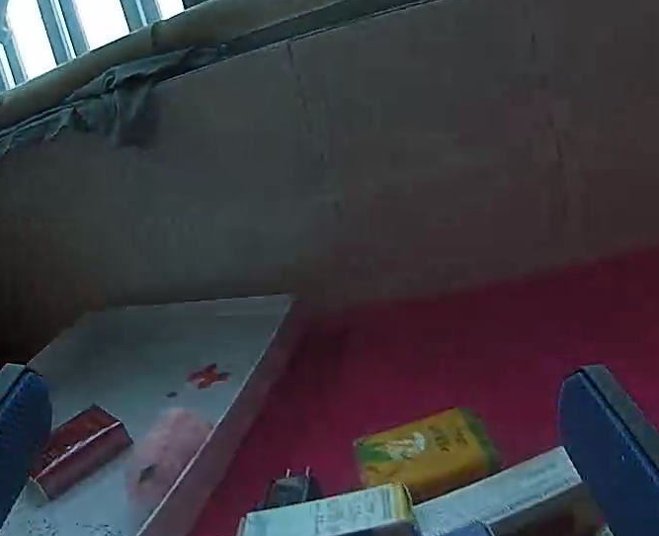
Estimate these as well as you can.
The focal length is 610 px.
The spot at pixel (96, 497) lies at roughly 40 centimeters from the camera.
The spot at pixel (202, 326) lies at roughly 58 centimeters from the camera.
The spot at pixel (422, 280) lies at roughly 55 centimeters from the camera.
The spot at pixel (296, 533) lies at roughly 22 centimeters from the camera.
